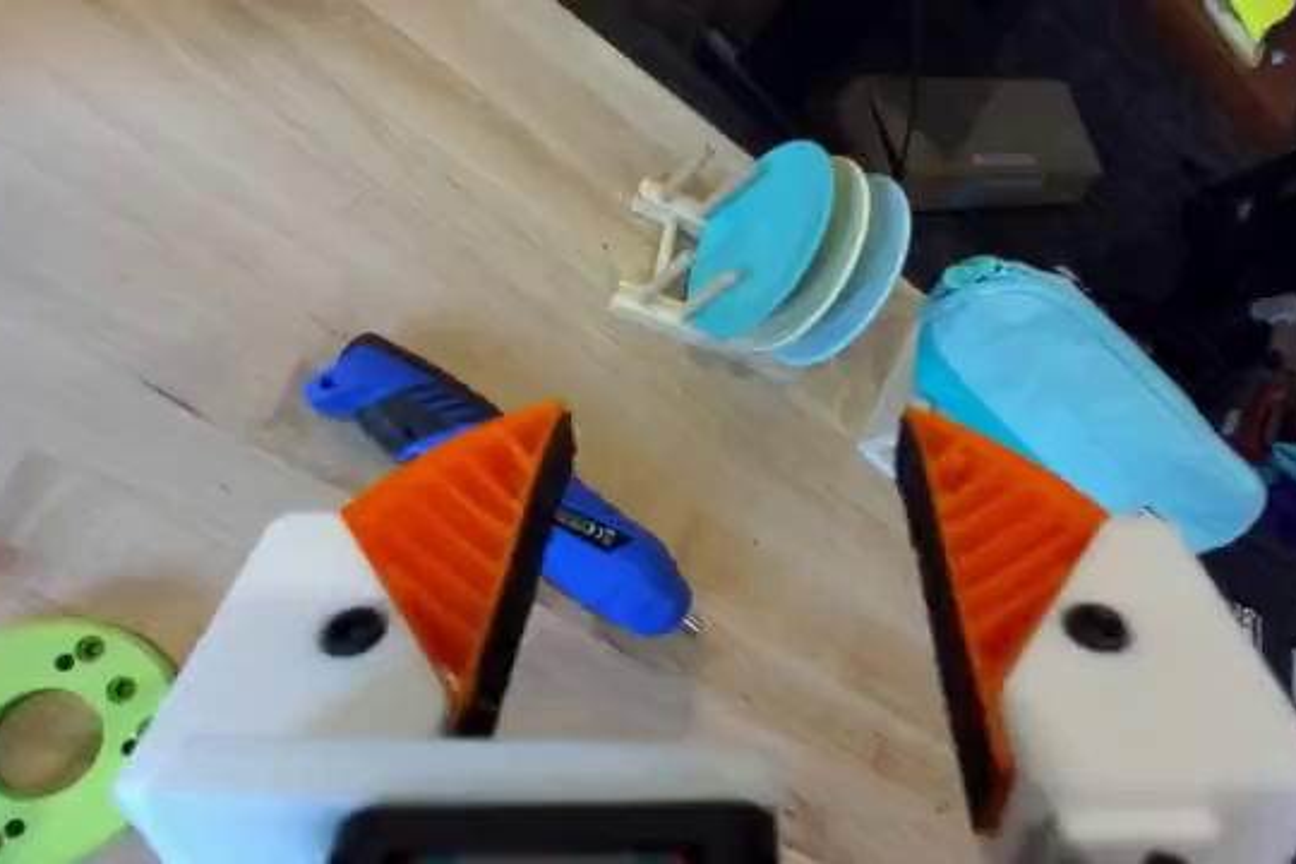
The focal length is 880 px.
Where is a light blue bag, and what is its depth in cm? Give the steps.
Location: (1081, 409)
Edge pixels: (922, 303), (1266, 490)
Apparent span = √((1266 - 922)² + (490 - 303)²) = 392 px
Real span ≈ 21.9 cm
Depth = focal length × real span / apparent span = 880 × 21.9 / 392 = 49.2 cm
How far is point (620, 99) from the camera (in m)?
0.535
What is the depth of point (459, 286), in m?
0.456
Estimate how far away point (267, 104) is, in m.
0.434
